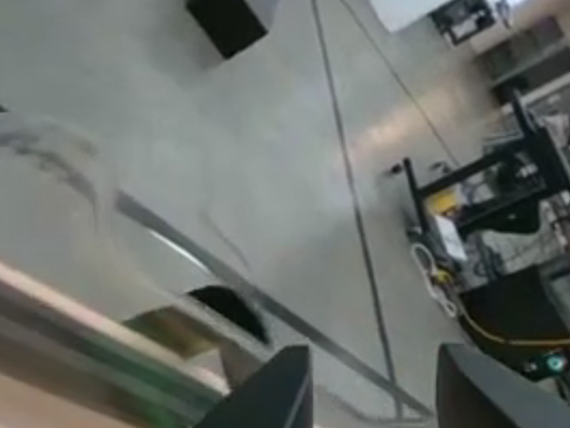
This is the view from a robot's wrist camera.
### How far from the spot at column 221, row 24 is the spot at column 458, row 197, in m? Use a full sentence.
The Euclidean distance from the spot at column 458, row 197 to the spot at column 221, row 24 measures 2.10 meters.

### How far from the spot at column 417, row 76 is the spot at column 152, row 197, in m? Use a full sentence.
The Euclidean distance from the spot at column 152, row 197 to the spot at column 417, row 76 measures 3.90 meters.

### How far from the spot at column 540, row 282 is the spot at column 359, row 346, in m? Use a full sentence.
The Euclidean distance from the spot at column 359, row 346 to the spot at column 540, row 282 measures 1.66 meters.

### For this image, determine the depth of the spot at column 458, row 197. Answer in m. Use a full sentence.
The spot at column 458, row 197 lies at roughly 4.33 meters from the camera.

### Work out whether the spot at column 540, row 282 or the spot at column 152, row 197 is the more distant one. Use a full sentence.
In this photo, of the spot at column 540, row 282 and the spot at column 152, row 197, the more distant one is the spot at column 540, row 282.

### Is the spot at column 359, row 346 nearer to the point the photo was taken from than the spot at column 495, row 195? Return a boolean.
true

